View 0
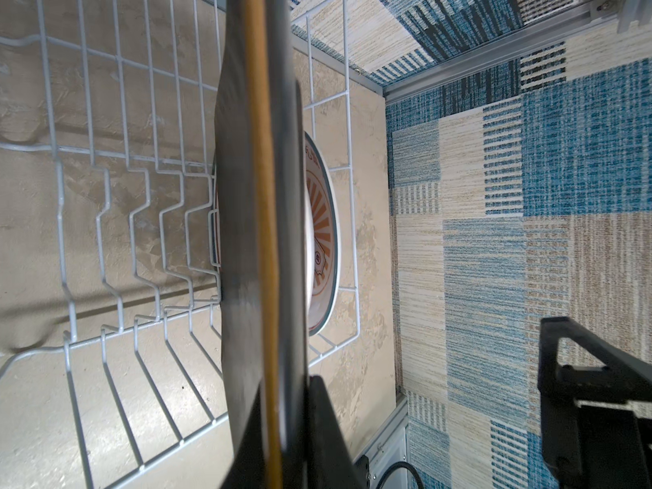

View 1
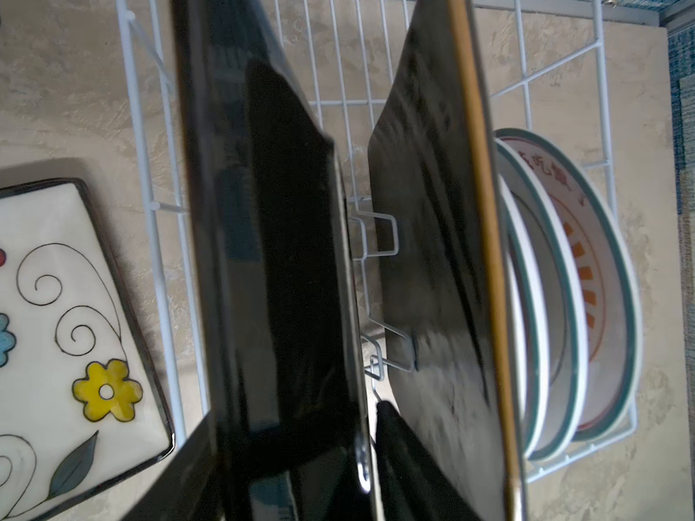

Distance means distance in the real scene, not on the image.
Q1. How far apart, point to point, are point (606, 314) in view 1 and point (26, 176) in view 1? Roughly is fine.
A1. Somewhere around 360 millimeters.

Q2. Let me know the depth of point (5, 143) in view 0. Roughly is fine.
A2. It's roughly 179 millimeters from the lens.

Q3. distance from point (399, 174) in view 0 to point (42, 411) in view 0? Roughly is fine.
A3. ~725 millimeters

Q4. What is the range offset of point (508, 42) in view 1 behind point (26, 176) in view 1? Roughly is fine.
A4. Point (508, 42) in view 1 is farther by 188 millimeters.

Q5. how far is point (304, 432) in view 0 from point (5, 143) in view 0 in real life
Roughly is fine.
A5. Around 287 millimeters.

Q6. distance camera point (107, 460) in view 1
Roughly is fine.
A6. About 200 millimeters from the camera.

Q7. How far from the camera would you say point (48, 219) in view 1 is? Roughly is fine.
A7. About 180 millimeters.

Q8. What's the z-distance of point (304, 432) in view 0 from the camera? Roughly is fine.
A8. 73 millimeters from the camera.

